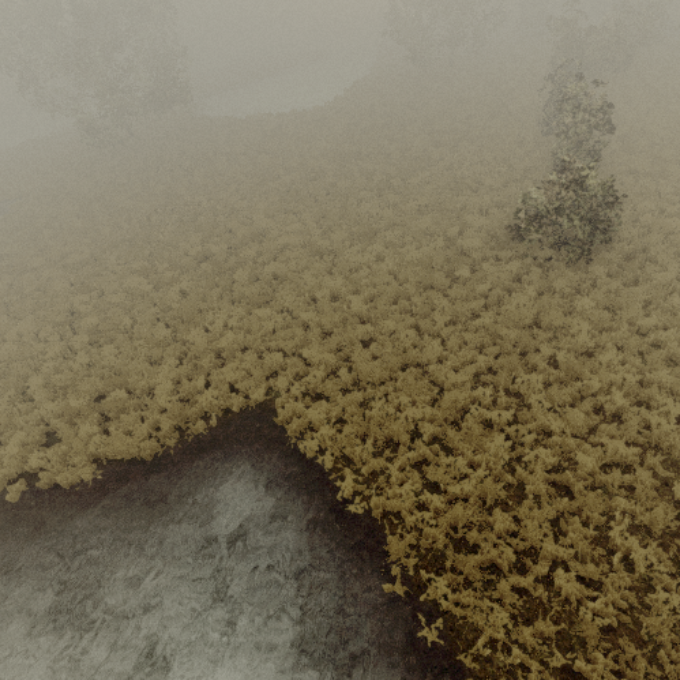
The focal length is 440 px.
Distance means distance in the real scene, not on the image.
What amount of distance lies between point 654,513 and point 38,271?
968 inches

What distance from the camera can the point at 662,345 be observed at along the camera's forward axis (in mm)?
10726

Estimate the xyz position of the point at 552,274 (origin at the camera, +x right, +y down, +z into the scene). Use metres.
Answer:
(6.46, -1.97, 13.16)

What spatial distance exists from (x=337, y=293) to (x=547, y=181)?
7.44 meters

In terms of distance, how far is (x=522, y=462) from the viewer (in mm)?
9095

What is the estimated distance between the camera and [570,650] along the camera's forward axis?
6.48 meters

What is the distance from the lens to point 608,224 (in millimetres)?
12836

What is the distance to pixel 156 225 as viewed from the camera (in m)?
23.0

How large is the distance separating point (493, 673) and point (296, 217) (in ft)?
62.6

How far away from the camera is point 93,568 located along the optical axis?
903 centimetres

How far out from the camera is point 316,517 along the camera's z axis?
900cm

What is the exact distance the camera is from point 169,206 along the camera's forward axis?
24.6 metres

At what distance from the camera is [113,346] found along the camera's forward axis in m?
14.5

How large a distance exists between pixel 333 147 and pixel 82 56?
71.0 ft

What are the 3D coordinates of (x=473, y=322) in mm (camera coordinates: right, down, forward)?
(3744, -483, 12154)

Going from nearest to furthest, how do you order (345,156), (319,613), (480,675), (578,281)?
1. (480,675)
2. (319,613)
3. (578,281)
4. (345,156)

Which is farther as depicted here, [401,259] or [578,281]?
[401,259]

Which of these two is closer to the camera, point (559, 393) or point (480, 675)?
point (480, 675)

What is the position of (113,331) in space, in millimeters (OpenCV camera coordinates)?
(-7778, -262, 15185)

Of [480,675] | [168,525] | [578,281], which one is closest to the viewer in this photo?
[480,675]

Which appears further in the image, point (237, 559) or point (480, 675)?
point (237, 559)
